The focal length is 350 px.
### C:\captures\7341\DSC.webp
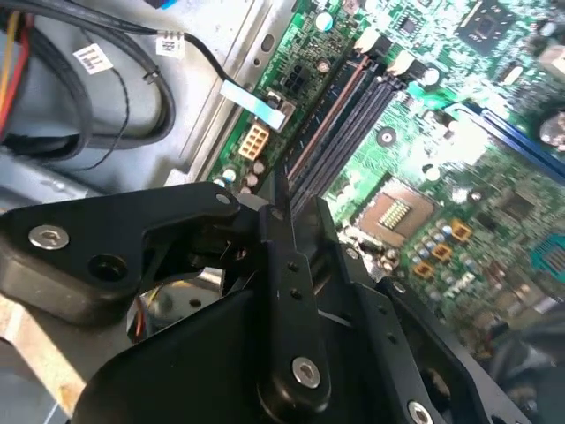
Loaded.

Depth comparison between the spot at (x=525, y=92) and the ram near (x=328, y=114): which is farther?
spot at (x=525, y=92)
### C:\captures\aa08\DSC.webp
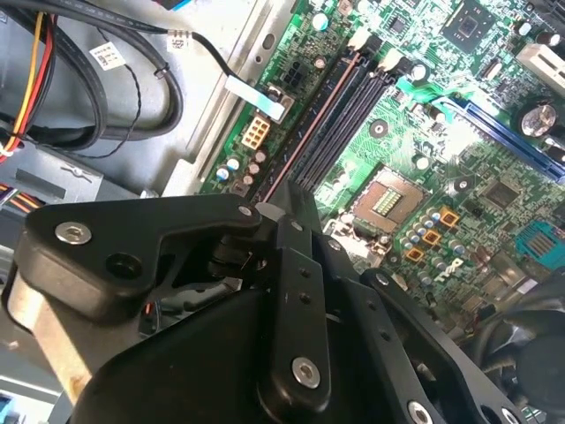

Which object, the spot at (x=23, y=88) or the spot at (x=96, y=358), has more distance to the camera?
spot at (x=23, y=88)
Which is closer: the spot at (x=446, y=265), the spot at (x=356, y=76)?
spot at (x=356, y=76)
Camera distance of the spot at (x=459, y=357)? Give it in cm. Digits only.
9.2
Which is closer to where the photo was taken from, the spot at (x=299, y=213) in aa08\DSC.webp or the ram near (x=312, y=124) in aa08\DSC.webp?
spot at (x=299, y=213) in aa08\DSC.webp
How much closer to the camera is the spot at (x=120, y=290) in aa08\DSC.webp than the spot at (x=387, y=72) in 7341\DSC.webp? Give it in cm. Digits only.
11.2
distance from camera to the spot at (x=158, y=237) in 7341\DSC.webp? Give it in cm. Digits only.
8.6
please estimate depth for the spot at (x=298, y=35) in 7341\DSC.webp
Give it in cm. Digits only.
18.0
